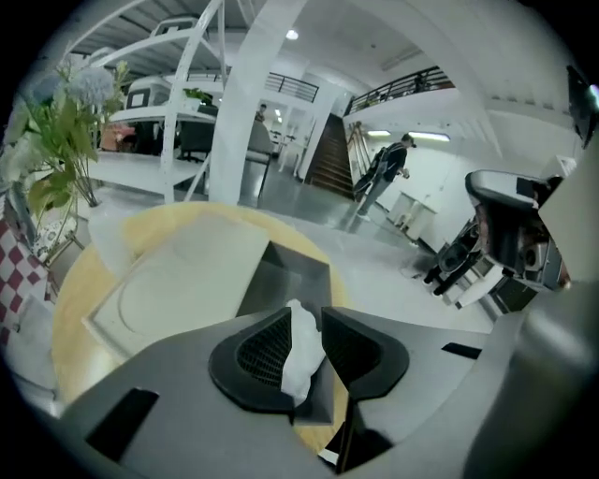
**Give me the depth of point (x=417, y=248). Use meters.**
2.208 m

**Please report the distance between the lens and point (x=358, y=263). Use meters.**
1.700 m

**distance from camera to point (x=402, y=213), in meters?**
2.725 m

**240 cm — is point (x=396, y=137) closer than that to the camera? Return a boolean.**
false

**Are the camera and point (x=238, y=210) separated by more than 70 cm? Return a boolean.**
false

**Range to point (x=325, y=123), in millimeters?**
2258 mm

